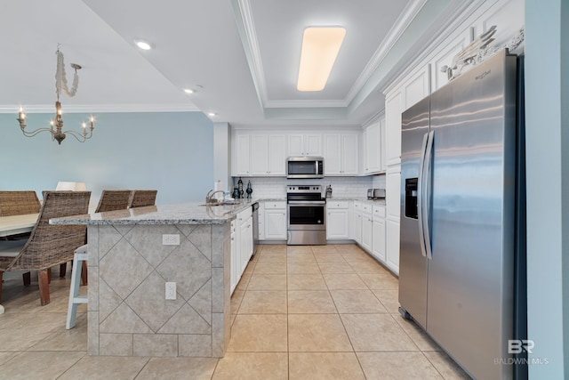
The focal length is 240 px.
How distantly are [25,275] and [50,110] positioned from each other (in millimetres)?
4068

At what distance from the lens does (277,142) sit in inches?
198

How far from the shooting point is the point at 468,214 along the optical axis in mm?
1319

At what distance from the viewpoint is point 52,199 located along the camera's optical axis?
7.28ft

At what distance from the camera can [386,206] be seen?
319cm

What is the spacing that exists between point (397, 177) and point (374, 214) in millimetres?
926

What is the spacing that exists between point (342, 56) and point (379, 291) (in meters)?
2.77

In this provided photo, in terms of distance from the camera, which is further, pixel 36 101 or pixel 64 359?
pixel 36 101

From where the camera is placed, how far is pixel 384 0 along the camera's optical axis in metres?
2.05

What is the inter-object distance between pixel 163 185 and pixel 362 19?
459 centimetres

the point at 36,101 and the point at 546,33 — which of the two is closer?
the point at 546,33

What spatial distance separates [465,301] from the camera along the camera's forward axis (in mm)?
1339

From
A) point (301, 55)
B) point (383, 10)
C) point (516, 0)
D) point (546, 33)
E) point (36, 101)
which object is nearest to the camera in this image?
point (546, 33)

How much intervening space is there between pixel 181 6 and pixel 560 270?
2512 mm

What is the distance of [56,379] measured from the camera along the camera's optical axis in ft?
4.67

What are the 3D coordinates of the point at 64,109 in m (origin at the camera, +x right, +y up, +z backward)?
(-4.61, 1.67, -5.05)

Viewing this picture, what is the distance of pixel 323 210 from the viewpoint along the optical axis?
15.5 feet

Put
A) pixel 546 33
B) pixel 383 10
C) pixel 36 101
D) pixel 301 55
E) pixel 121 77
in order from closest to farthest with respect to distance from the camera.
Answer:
1. pixel 546 33
2. pixel 383 10
3. pixel 301 55
4. pixel 121 77
5. pixel 36 101

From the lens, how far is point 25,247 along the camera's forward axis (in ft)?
7.38

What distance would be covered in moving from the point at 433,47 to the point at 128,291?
313 centimetres

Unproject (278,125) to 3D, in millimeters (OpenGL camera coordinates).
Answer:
(-117, 1309, -4867)

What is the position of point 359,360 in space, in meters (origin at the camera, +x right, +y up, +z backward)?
(0.49, -1.11, -1.58)

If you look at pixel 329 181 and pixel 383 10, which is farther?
pixel 329 181
